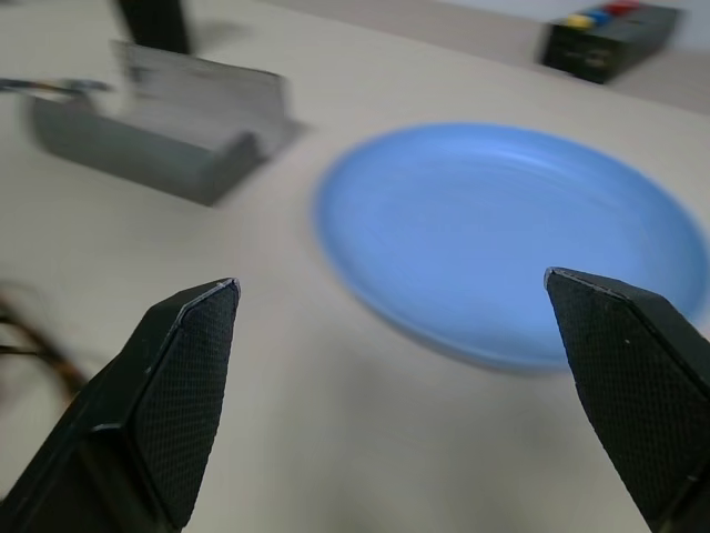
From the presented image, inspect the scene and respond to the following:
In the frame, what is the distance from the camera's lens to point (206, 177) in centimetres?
25.9

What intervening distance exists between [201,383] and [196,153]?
0.21m

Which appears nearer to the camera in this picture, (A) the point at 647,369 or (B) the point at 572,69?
(A) the point at 647,369

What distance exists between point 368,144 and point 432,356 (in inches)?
6.01

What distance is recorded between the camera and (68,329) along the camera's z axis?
197 mm

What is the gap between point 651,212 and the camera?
24.3cm

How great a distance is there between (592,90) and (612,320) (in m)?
0.45

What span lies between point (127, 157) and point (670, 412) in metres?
0.29

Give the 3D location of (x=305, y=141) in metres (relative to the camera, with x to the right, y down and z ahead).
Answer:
(-0.034, -0.094, 0.333)

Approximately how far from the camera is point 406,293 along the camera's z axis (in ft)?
0.69

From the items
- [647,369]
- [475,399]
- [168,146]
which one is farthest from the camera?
[168,146]

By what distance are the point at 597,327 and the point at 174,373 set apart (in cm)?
7.5

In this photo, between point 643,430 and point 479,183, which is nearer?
point 643,430

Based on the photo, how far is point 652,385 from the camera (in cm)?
6.7

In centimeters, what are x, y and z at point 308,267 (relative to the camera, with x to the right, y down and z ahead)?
(-2.1, 0.1, 22.8)

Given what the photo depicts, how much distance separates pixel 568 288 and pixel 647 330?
25 mm

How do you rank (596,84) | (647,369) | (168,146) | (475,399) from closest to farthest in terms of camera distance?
1. (647,369)
2. (475,399)
3. (168,146)
4. (596,84)

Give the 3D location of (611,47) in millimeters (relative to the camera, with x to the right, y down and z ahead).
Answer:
(245, -204, 406)

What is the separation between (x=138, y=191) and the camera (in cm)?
28.0

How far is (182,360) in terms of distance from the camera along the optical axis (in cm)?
7.0

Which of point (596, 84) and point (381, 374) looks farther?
point (596, 84)

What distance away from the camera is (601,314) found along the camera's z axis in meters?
0.08

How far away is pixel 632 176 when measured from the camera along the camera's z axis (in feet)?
0.85
